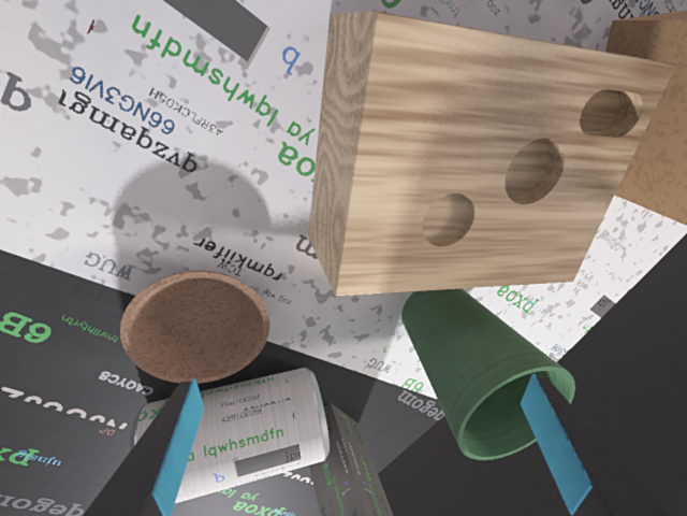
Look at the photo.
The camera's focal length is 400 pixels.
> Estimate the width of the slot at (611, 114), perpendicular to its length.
2.1 cm.
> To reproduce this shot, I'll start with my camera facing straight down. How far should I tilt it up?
34°.
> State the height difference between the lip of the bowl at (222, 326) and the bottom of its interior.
2.0 cm.
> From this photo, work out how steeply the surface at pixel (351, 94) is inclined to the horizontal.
90°.
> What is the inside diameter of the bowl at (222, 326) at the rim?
7.7 cm.
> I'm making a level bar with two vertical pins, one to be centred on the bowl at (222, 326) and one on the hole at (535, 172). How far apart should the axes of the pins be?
20.4 cm.
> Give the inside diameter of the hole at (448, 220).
2.9 cm.
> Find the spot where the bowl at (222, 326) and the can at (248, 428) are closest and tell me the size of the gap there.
1.5 cm.
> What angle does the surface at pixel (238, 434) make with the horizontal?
49°.
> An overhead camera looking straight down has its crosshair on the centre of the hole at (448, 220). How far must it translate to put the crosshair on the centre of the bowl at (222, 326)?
15.4 cm.
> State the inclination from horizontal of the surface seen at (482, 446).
84°.
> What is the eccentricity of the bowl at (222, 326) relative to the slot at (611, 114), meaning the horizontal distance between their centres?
24.9 cm.
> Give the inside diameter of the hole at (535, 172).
3.5 cm.
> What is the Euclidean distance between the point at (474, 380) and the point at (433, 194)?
11.0 cm.
